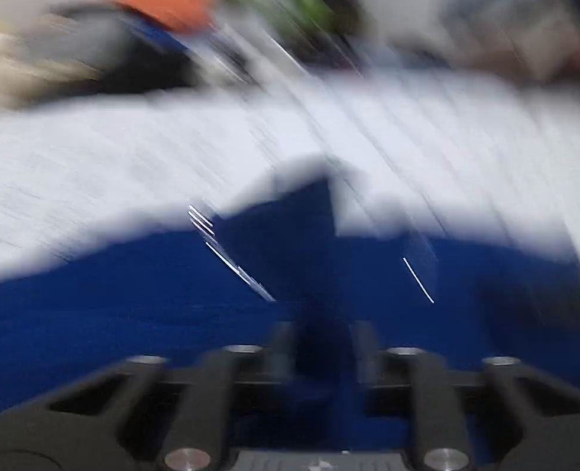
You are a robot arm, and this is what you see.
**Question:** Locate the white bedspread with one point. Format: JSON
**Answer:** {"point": [29, 188]}

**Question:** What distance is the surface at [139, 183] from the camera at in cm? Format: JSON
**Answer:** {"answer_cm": 38.7}

